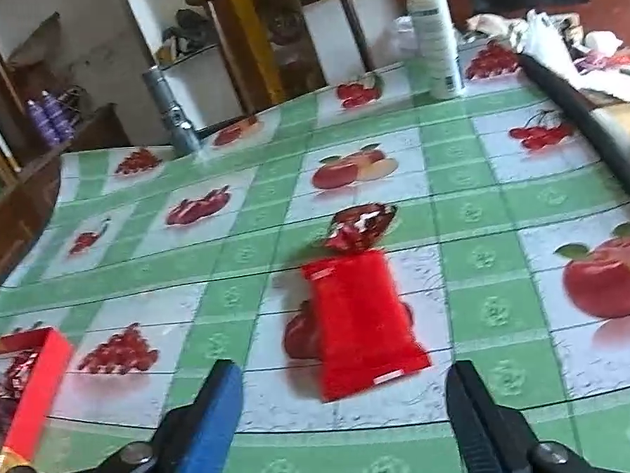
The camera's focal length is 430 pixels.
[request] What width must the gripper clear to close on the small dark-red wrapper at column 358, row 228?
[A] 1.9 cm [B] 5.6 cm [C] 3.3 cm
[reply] [C]
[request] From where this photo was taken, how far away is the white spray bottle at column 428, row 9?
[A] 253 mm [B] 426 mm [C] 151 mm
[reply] [B]
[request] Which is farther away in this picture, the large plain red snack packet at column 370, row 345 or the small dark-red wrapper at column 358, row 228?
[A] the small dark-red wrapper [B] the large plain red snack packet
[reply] [A]
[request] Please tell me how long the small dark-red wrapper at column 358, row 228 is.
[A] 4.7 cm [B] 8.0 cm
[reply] [A]
